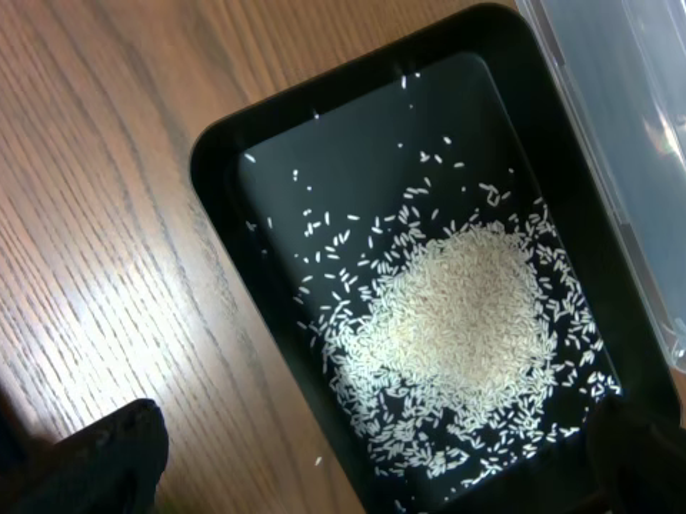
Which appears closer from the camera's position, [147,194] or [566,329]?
[147,194]

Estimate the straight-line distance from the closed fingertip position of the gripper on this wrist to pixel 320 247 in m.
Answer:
0.17

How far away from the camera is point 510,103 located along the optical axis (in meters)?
0.26

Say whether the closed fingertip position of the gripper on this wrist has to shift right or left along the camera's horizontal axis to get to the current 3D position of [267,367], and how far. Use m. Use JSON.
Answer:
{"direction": "left", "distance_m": 0.048}

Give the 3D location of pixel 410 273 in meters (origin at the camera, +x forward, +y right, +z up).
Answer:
(0.268, 0.040, -0.010)

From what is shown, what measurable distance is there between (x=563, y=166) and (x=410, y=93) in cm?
9.5

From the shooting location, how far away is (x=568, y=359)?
282mm

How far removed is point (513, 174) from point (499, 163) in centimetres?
1.1

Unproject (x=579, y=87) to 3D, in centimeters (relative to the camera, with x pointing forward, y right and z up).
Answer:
(26.5, 14.0, 10.0)

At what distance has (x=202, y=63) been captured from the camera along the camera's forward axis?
254mm

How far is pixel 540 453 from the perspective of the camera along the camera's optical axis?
28.5 cm

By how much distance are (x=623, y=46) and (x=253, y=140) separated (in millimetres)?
227

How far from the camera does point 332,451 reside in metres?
0.28

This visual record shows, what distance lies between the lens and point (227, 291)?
0.873 ft

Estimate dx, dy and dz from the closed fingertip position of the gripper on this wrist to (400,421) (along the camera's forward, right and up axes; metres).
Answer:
(0.181, 0.030, -0.065)

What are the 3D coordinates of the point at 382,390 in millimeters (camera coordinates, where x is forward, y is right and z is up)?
(273, 24, -79)

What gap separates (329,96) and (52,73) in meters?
0.14

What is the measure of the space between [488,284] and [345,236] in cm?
9.0

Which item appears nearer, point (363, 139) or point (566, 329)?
point (363, 139)

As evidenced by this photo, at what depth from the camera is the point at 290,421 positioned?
0.28m

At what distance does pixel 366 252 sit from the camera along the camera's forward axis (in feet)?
0.87

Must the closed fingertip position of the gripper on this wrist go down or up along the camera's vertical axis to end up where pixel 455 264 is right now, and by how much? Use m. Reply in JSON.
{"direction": "up", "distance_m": 0.029}

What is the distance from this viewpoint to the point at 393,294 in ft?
0.88

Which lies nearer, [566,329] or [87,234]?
[87,234]

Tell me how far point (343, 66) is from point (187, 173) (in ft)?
0.33
